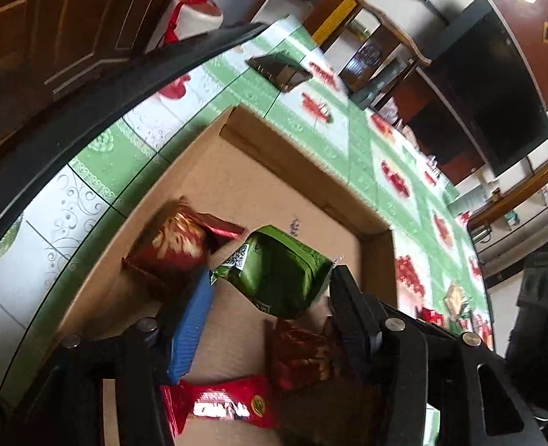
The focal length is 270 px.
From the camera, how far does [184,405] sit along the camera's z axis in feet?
0.345

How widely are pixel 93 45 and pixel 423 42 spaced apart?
1789 millimetres

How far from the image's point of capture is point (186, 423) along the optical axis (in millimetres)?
113

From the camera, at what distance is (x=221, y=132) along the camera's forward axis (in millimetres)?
235

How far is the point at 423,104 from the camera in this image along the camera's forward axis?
1.465 metres

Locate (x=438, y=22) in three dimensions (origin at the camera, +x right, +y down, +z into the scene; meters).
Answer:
(0.988, -1.155, 1.060)

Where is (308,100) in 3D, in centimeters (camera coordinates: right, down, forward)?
(5.8, -19.8, 41.2)

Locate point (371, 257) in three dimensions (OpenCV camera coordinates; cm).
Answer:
(10.1, 3.8, 27.1)

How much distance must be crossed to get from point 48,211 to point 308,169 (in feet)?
0.699

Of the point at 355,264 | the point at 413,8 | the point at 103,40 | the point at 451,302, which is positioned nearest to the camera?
the point at 355,264

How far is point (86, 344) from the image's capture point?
6.7 centimetres

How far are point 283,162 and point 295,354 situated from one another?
0.166 meters

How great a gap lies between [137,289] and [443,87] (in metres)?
1.775

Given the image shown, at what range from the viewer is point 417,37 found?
117.3cm

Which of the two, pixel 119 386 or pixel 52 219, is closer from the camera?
pixel 119 386

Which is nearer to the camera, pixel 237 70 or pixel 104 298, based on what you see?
pixel 104 298

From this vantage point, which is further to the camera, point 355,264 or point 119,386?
point 355,264

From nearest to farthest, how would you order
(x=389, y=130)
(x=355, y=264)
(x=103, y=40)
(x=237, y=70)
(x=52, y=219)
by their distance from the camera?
(x=52, y=219) < (x=355, y=264) < (x=237, y=70) < (x=389, y=130) < (x=103, y=40)

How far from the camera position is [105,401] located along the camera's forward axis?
98 mm

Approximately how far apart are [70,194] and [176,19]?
1.169 metres

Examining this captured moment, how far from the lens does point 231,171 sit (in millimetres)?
226

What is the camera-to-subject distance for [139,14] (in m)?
0.904

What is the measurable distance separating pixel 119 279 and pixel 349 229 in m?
0.226
